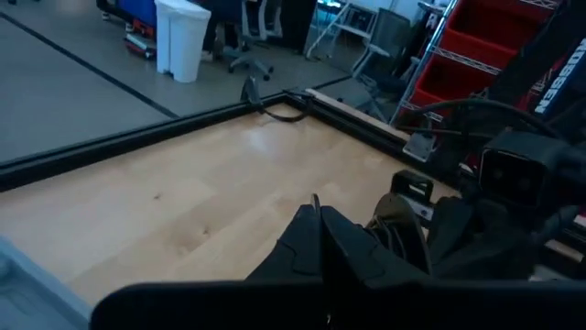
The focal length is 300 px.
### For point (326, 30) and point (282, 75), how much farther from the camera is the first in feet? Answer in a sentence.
Relative to the camera, point (326, 30) is deeper than point (282, 75) by 4.6ft.

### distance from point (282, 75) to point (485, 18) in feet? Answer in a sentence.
The real-world distance between point (282, 75) and point (485, 18) is approximately 7.7ft.

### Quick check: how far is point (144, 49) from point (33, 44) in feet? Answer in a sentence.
Taking depth into account, point (144, 49) and point (33, 44) are 2.8ft apart.

